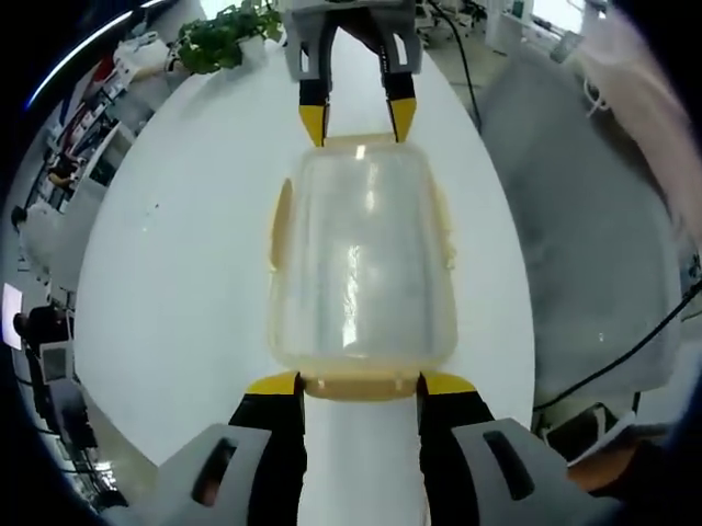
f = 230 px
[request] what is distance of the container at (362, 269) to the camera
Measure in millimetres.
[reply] 199
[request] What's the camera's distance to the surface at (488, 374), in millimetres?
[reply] 181
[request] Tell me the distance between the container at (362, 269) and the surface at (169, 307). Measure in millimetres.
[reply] 286
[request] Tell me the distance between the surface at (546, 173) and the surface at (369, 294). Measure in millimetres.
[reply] 333
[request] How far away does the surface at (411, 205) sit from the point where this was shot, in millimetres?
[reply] 215
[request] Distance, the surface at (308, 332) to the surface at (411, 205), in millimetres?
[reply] 149
